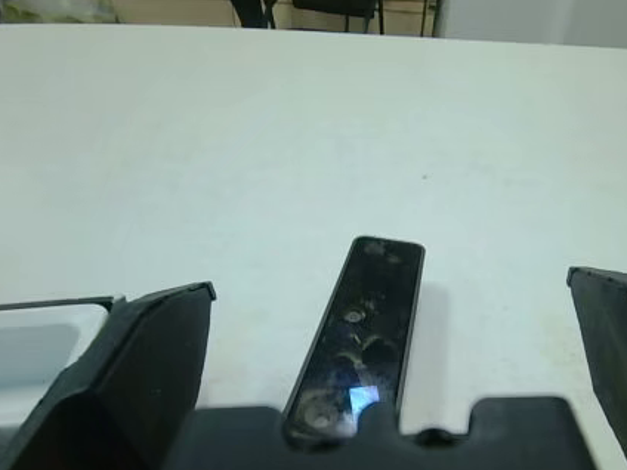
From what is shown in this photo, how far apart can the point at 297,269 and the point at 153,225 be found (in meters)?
0.071

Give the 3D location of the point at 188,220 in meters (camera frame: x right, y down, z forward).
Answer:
(-0.055, -0.005, 0.212)

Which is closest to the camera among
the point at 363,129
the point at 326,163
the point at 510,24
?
the point at 326,163

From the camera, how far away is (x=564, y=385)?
124mm

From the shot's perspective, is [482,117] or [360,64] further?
[360,64]

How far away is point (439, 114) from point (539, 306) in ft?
0.726

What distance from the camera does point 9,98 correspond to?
354 millimetres

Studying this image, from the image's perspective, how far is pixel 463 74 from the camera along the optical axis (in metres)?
0.443

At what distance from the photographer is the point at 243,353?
0.466ft

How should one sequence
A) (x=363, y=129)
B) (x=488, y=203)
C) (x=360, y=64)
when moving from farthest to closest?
(x=360, y=64)
(x=363, y=129)
(x=488, y=203)

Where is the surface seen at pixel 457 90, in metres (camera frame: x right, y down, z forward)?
(0.128, -0.127, 0.396)

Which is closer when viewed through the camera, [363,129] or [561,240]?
[561,240]

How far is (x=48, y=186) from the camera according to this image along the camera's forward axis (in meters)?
0.240

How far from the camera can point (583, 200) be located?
0.228 meters

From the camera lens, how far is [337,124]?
0.321 meters

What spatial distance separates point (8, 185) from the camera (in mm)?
241

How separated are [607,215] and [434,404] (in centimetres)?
16.4

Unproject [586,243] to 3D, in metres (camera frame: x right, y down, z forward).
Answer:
(0.128, 0.002, 0.192)

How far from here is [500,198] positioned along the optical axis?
0.755 feet

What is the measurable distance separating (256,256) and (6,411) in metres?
0.101

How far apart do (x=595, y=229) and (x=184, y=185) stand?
207 mm

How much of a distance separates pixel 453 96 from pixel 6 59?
381mm

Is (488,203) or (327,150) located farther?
(327,150)
